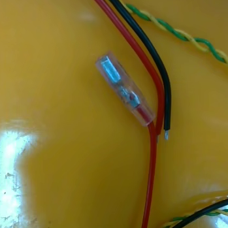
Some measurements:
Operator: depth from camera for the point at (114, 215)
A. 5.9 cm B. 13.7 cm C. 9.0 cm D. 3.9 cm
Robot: C.
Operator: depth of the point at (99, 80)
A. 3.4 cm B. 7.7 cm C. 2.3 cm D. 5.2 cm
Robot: B.
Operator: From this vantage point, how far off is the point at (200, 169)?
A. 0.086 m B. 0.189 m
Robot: A.
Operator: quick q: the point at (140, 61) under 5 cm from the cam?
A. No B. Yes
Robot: A.
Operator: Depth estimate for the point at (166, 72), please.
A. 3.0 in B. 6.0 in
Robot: A.
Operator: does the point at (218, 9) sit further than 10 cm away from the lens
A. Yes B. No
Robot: B.
